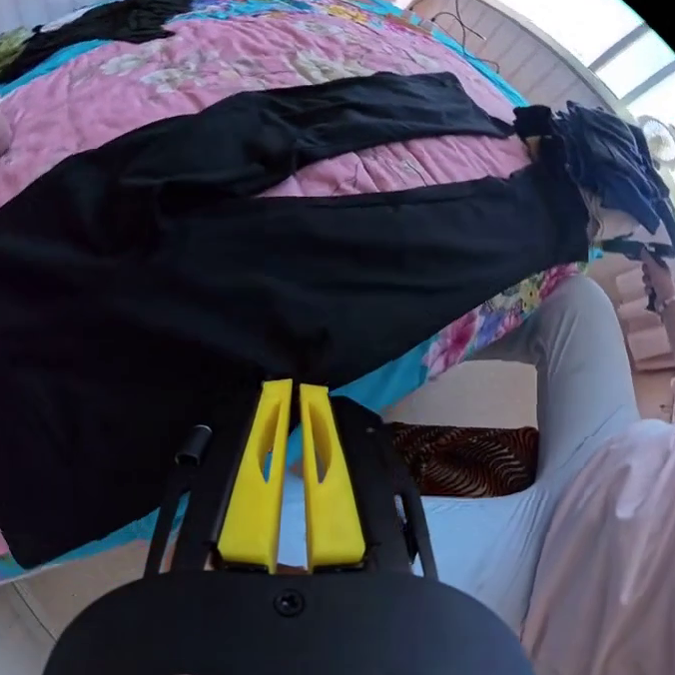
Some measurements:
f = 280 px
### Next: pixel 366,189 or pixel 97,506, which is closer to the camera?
pixel 97,506

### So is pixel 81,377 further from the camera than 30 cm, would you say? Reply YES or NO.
NO.

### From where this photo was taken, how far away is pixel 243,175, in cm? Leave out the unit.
26

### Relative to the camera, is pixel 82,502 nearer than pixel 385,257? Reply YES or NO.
YES.

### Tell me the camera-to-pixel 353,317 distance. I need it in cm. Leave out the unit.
27

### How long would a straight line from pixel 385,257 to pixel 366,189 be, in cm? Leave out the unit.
10

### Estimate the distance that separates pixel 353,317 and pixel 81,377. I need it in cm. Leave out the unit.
25

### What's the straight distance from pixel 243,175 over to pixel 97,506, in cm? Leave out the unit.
35

